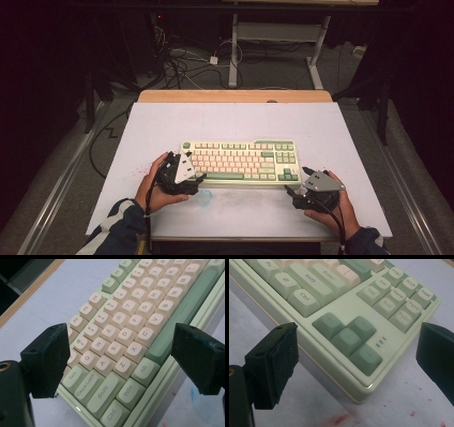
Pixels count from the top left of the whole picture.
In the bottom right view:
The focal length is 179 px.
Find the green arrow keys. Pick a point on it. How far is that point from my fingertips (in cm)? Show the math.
Where the fingertips would meet: at (357, 339), depth ≈ 11.2 cm
Green arrow keys: at (348, 338), depth ≈ 13.1 cm
Ahead = object depth - fingertip depth = 13.1 - 11.2 = 1.9 cm
Right of the fingertips ≈ -0.5 cm
Down from the fingertips ≈ 0.0 cm
Total distance = sqrt(ahead^2 + right^2 + down^2) = sqrt(1.9^2 + (-0.5)^2 + 0.0^2) = 2.0 cm
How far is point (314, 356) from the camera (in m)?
0.134
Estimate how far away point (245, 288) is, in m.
0.156
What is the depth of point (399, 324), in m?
0.158
